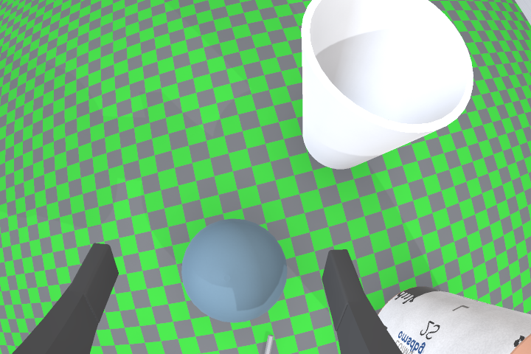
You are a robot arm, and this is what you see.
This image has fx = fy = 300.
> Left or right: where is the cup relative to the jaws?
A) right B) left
A
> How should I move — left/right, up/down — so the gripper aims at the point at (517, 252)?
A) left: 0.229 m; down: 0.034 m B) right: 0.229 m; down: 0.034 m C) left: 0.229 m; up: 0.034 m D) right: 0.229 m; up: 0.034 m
B
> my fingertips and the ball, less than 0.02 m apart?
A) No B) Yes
B
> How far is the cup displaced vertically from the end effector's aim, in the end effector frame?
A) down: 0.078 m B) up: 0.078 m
B
